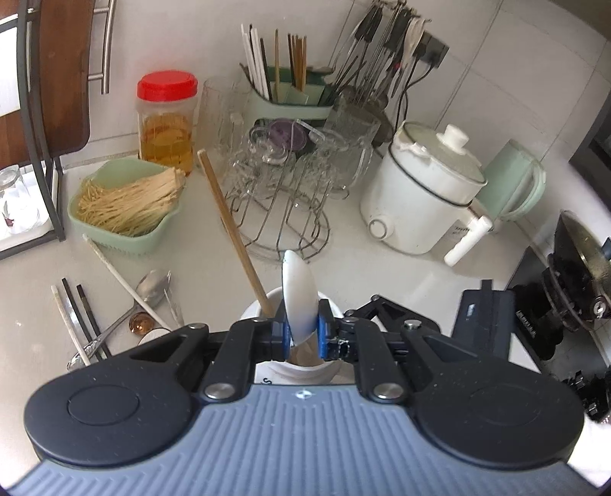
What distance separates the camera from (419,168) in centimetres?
38.0

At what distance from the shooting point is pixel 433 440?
0.043m

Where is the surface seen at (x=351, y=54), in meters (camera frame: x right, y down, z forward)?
(0.091, -0.363, 0.469)

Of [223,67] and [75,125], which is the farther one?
[223,67]

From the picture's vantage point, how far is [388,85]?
0.535 meters

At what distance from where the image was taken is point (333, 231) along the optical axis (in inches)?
18.36

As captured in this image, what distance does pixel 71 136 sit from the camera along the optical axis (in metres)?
0.273

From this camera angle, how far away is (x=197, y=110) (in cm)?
40.2

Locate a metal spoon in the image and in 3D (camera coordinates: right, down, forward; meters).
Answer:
(151, 284), at (-0.173, 0.049, 0.288)

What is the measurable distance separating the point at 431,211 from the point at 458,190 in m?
0.054

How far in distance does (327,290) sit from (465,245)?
0.260m

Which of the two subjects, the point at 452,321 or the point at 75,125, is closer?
the point at 75,125

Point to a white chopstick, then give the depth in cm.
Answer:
(121, 278), 28.6 cm

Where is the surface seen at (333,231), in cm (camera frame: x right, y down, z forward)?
(4.7, -1.6, 46.8)

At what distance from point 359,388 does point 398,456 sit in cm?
2.3

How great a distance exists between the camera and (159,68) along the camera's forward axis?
350 millimetres

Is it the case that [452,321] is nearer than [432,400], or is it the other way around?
[432,400]

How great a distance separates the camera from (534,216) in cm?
75.7

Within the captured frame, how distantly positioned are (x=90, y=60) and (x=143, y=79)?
0.090 meters
